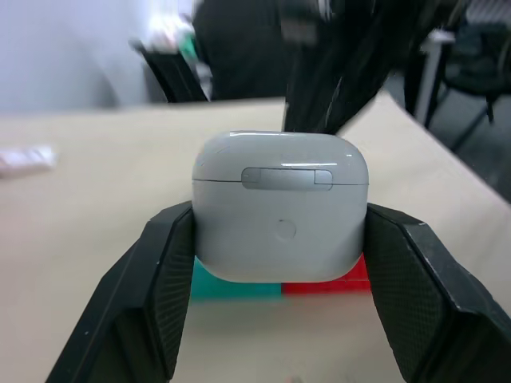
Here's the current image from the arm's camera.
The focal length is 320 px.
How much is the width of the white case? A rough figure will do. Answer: 5 cm
